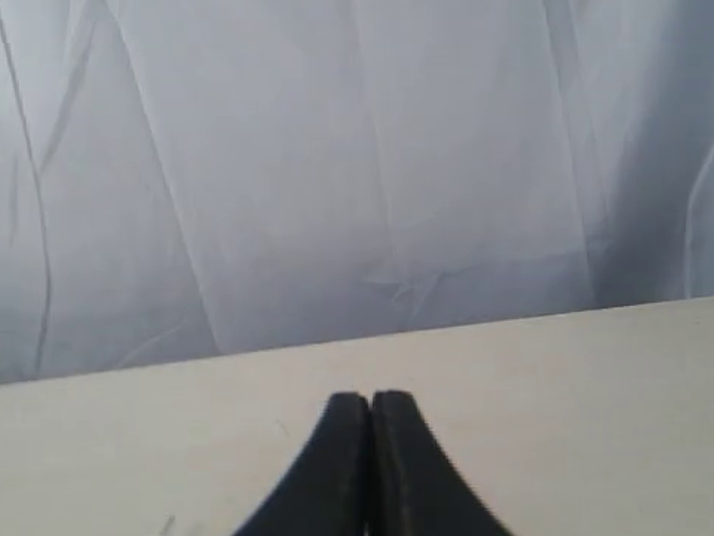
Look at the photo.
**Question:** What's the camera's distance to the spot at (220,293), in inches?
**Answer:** 35.5 inches

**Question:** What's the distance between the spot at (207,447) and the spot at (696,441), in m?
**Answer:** 0.401 metres

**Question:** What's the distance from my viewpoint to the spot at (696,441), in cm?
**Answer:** 55.5 centimetres

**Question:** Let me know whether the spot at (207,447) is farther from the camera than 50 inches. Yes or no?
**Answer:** no

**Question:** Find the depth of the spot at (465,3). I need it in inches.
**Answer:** 29.0 inches

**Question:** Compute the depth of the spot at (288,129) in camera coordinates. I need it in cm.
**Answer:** 80.2 centimetres

